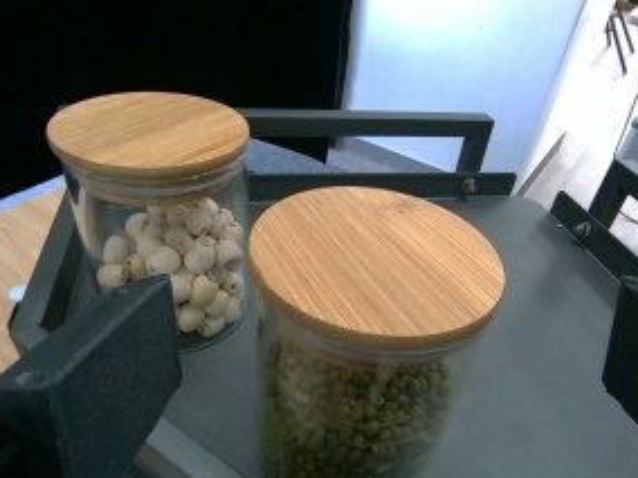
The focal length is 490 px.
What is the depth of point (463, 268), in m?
0.126
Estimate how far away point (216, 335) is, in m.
0.208
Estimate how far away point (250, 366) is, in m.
0.201
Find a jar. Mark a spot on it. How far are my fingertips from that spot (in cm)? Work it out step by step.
Where the fingertips would meet: at (385, 296), depth: about 11.2 cm
Jar: at (378, 277), depth: about 11.8 cm
Ahead = object depth - fingertip depth = 11.8 - 11.2 = 0.6 cm
Right of the fingertips: about -0.1 cm
Down from the fingertips: about -0.4 cm
Total distance = sqrt(ahead^2 + right^2 + down^2) = sqrt(0.6^2 + (-0.1)^2 + (-0.4)^2) = 0.7 cm
